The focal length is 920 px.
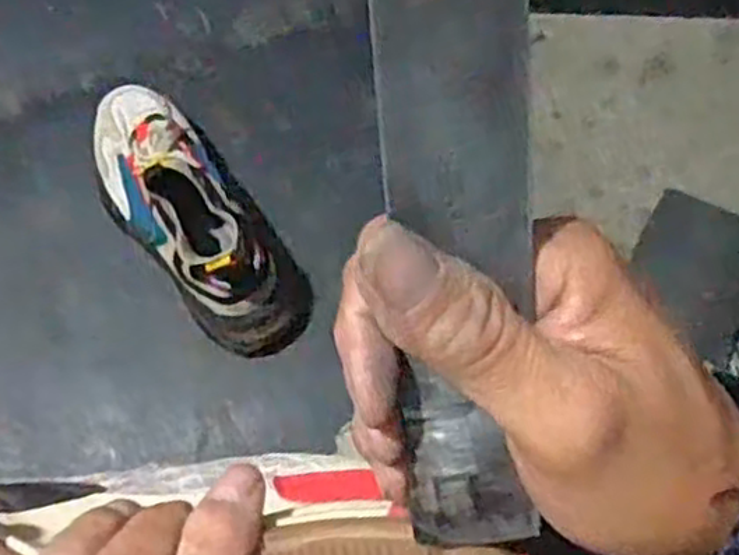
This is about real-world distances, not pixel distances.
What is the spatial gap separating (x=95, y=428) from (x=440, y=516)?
0.584 m

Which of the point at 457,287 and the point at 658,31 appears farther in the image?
the point at 658,31

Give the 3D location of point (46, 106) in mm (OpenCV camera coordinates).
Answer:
(-313, -166, 897)

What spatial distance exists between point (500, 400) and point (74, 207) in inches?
28.77

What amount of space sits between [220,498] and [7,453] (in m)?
0.562

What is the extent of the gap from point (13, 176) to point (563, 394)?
78.1 centimetres

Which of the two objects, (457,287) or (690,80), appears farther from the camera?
(690,80)

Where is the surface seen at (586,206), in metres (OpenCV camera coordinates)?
(0.207, -0.068, 0.869)

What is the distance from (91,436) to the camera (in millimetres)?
769

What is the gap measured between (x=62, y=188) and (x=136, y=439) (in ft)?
0.847

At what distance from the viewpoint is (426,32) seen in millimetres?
197

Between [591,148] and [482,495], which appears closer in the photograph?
[482,495]

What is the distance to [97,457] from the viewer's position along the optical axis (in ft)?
2.497

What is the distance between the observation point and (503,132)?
0.201 m

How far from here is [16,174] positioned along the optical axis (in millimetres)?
875

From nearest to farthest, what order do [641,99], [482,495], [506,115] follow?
1. [506,115]
2. [482,495]
3. [641,99]

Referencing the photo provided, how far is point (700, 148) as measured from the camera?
895 mm

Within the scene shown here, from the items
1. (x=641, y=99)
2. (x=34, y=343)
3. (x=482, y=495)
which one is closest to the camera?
(x=482, y=495)

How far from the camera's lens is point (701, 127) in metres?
0.901

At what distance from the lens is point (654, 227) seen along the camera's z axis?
2.819 ft

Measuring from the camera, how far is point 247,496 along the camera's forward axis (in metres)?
0.262

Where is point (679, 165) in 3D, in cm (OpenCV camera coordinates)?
(30.4, -10.9, 88.8)

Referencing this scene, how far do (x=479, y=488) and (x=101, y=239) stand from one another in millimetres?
673
